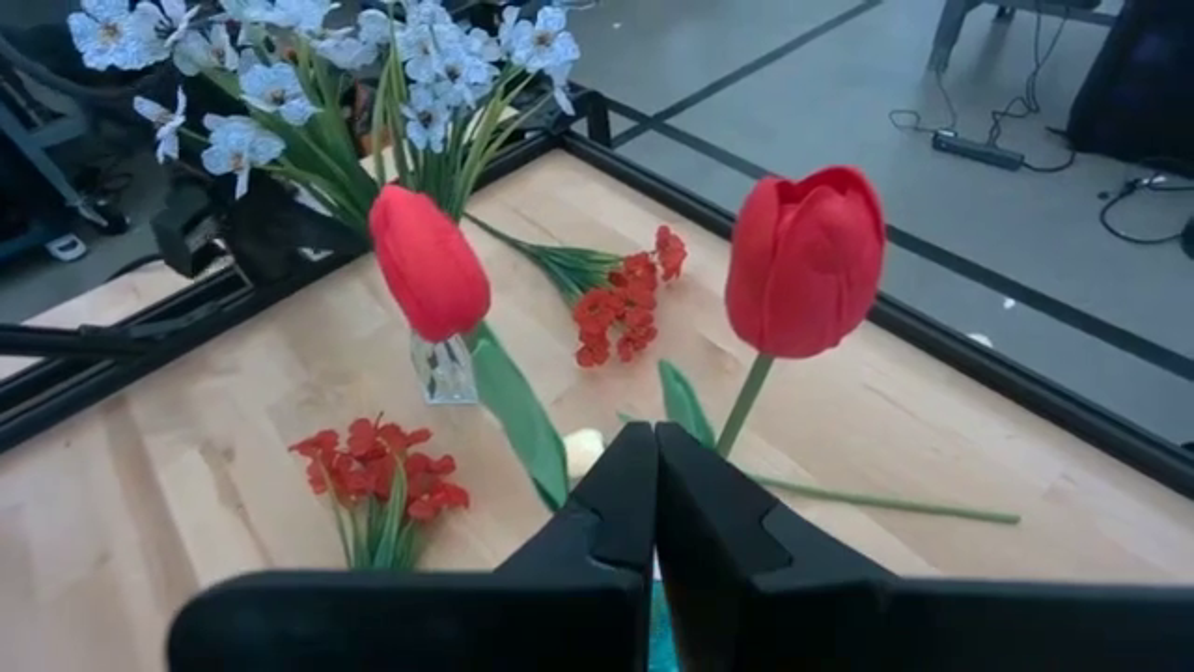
* **the red flower @ <806, 249> physical width (centimetres):** 3.2
* **the broad green leaf @ <681, 404> z-depth (centimetres):** 18.3
* **the red flower @ <806, 249> distance from lens (centimetres):** 12.6
